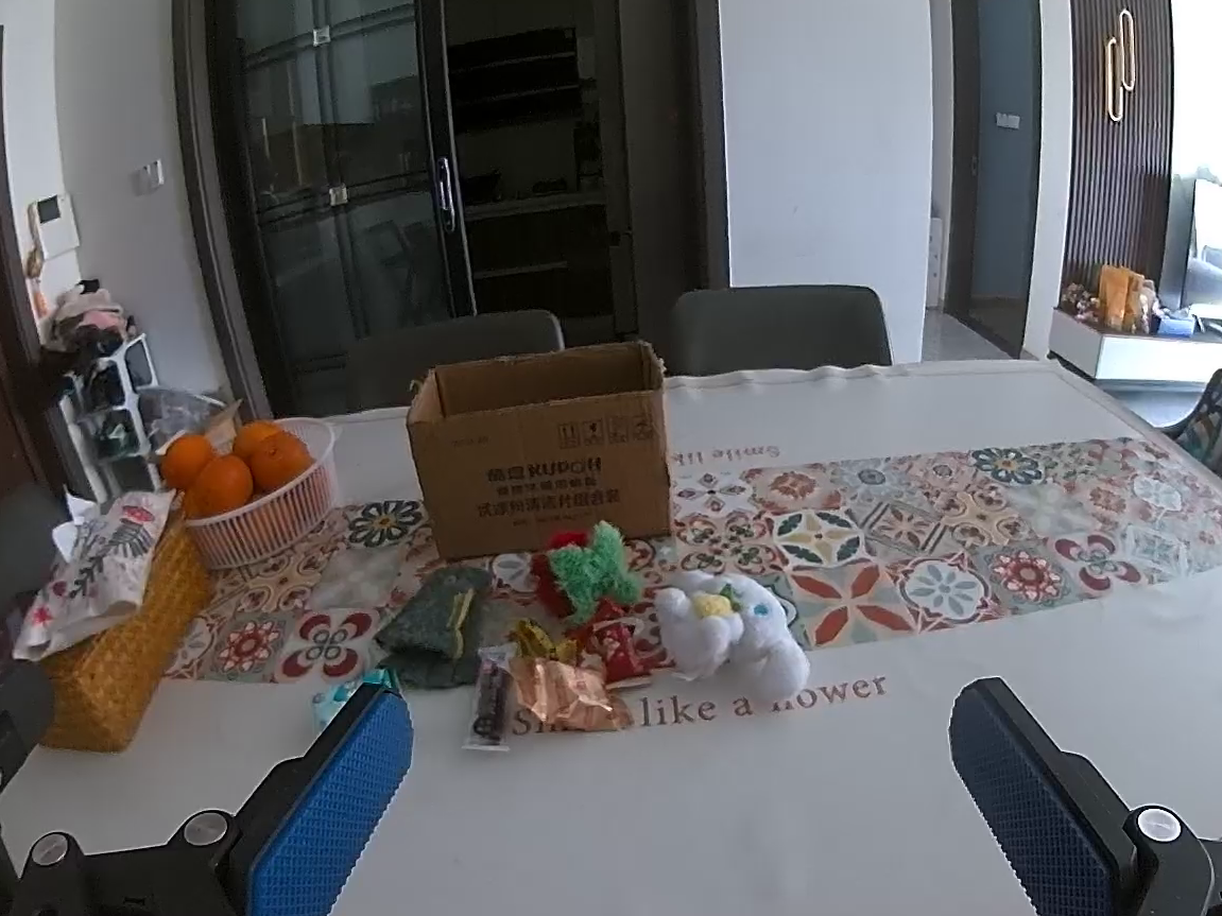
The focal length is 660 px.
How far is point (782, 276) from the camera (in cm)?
172.3
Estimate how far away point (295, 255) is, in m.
1.636
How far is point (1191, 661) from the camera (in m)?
0.424
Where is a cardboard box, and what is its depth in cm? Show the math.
Position in the image: (530, 449)
Endpoints: (415, 464), (665, 436)
Size in the image = √((665 − 415)² + (464 − 436)²) = 252 px
Actual size ≈ 22.8 cm
Depth = focal length × actual size ÷ size in the image = 660 × 22.8 ÷ 252 = 59.7 cm
